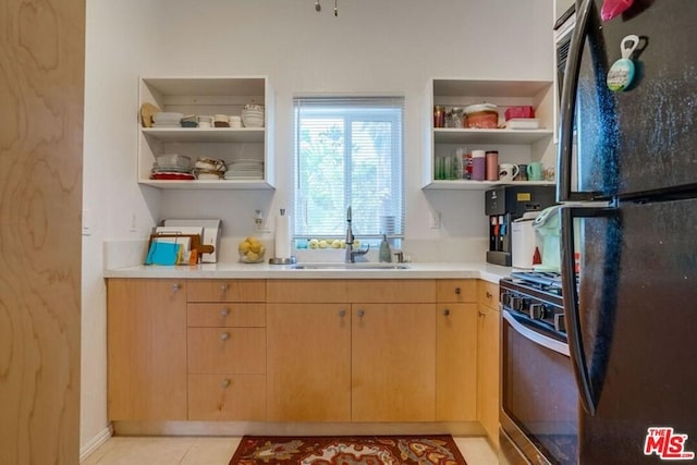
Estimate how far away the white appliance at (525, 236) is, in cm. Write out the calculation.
Opposite edges: (527, 211), (522, 269)
True span ≈ 31.1 cm
Span in the image = √((527 − 522)² + (269 − 211)²) = 58 px
Focal length ≈ 370 px
Distance = focal length × true span / span in the image = 370 × 31.1 / 58 = 198.4 cm
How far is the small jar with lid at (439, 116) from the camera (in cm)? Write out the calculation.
Opposite edges: (439, 105), (439, 128)
True span ≈ 14.9 cm
Span in the image = 128 − 105 = 23 px
Distance = focal length × true span / span in the image = 370 × 14.9 / 23 = 239.7 cm
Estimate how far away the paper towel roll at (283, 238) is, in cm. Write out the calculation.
Opposite edges: (284, 212), (284, 258)
True span ≈ 30.7 cm
Span in the image = 258 − 212 = 46 px
Distance = focal length × true span / span in the image = 370 × 30.7 / 46 = 246.9 cm
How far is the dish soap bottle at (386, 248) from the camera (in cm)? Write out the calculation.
Opposite edges: (385, 234), (385, 262)
True span ≈ 19.5 cm
Span in the image = 262 − 234 = 28 px
Distance = focal length × true span / span in the image = 370 × 19.5 / 28 = 257.7 cm
